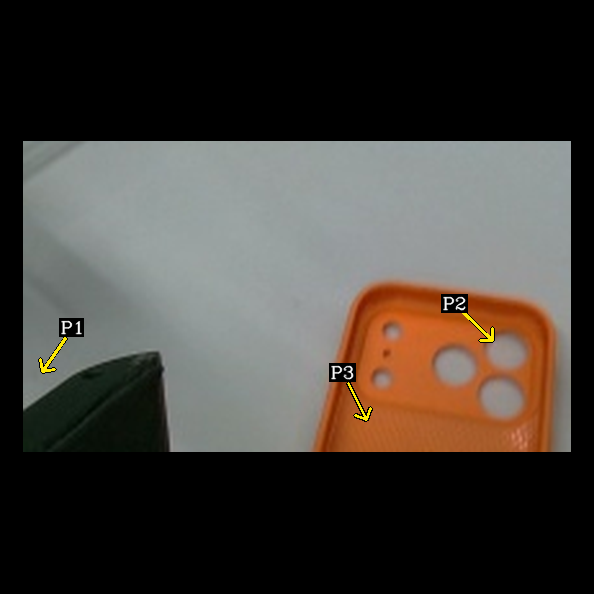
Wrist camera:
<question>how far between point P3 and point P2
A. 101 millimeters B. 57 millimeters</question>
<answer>B</answer>
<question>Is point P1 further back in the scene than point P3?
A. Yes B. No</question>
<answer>A</answer>
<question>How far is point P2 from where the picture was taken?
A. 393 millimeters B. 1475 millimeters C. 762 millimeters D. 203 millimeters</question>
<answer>D</answer>
